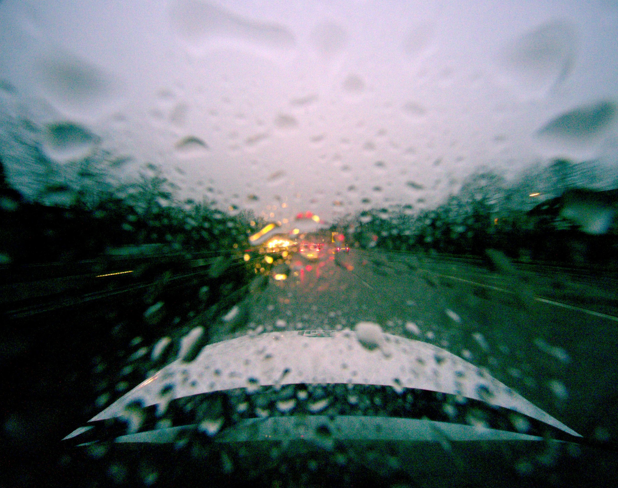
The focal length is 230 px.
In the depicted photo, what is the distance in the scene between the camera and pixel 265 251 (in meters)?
17.3

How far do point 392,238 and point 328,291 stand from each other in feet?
163

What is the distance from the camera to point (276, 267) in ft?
45.1

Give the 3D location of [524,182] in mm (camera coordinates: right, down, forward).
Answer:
(21336, -5979, 23388)

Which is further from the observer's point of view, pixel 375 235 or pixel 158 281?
pixel 375 235

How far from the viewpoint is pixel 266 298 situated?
6.53 metres

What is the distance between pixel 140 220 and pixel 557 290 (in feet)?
142

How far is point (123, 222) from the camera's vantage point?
2801 cm

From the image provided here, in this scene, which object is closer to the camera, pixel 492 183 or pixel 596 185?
pixel 596 185

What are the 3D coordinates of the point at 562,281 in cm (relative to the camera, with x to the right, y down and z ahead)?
(898, 140, 835)

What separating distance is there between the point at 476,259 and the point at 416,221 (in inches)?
1096

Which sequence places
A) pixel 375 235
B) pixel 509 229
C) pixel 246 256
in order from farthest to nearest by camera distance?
pixel 375 235 → pixel 509 229 → pixel 246 256

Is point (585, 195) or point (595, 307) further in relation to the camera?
point (585, 195)

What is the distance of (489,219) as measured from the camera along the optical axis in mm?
26956

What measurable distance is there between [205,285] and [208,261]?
798mm

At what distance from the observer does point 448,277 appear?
980cm

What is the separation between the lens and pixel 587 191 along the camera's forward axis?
18.8m

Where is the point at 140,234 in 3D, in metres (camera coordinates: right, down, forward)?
(-21.92, -1.01, 29.37)

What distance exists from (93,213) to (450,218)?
156ft

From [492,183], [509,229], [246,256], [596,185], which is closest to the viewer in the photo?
[246,256]

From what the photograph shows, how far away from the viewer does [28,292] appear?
2.73m

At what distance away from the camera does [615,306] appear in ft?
17.3

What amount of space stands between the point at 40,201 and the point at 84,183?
3.68 metres
